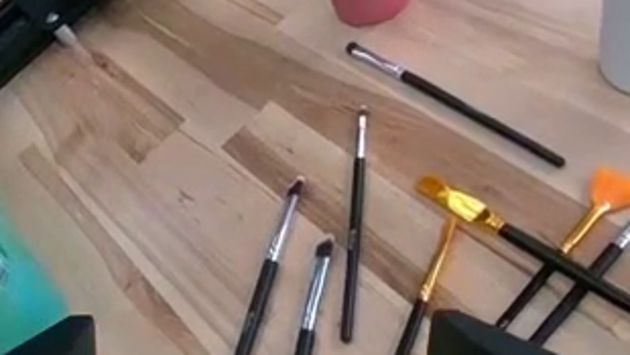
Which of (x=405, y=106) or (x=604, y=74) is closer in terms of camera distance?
(x=604, y=74)

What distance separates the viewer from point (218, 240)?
1.229ft

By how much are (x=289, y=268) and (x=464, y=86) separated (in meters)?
0.14

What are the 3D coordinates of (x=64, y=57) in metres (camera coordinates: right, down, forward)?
(-0.205, -0.098, 0.519)

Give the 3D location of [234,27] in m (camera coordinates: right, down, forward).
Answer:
(-0.059, -0.107, 0.473)

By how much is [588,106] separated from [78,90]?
345 millimetres

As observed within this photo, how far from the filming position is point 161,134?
0.44 meters

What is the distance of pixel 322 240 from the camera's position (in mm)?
355

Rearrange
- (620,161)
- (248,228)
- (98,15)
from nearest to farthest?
1. (620,161)
2. (248,228)
3. (98,15)

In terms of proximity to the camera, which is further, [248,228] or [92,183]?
[92,183]

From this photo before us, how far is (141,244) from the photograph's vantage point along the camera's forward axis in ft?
1.28

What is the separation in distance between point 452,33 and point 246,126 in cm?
13.3

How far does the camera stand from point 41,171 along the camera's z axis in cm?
45.3

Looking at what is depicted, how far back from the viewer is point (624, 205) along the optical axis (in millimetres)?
319

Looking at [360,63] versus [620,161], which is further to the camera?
[360,63]

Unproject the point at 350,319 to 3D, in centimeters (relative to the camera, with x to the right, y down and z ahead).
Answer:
(1.6, 6.9, 32.2)

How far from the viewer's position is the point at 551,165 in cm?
34.3

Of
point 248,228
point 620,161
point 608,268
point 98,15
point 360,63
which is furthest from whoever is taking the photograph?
point 98,15

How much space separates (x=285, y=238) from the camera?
0.36 m

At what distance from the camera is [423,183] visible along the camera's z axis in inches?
13.97

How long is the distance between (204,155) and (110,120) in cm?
9.2

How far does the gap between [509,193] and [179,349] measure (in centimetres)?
18.6

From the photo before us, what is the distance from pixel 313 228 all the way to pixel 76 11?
1.006 feet
